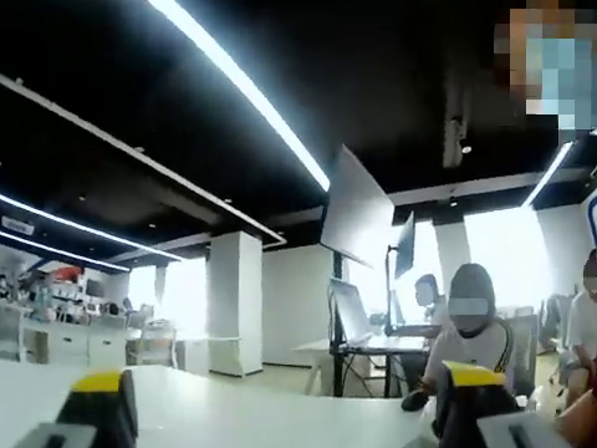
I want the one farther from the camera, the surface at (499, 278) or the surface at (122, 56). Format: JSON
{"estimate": "surface at (499, 278)"}
